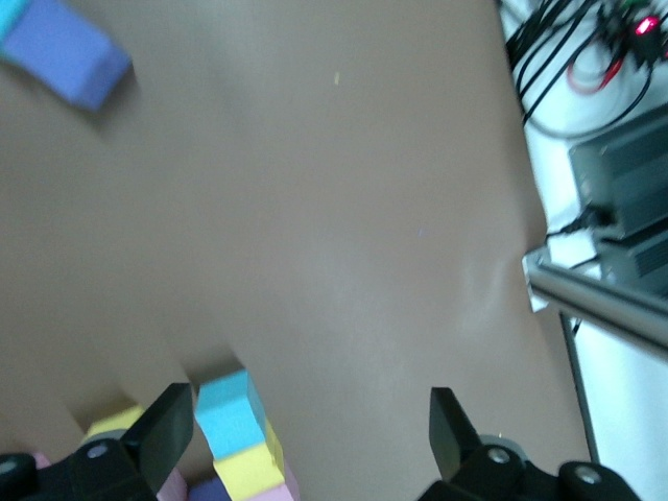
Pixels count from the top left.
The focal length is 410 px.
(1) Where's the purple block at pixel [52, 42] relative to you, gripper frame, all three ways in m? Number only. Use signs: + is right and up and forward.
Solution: [-0.22, 0.22, 0.18]
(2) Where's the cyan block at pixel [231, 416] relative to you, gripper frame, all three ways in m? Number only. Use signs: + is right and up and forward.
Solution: [-0.10, -0.13, 0.25]
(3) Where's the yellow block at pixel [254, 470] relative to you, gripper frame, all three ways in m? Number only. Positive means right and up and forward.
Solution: [-0.08, -0.19, 0.26]
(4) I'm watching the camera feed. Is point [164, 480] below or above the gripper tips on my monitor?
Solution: below
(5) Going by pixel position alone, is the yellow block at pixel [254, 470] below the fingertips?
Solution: yes
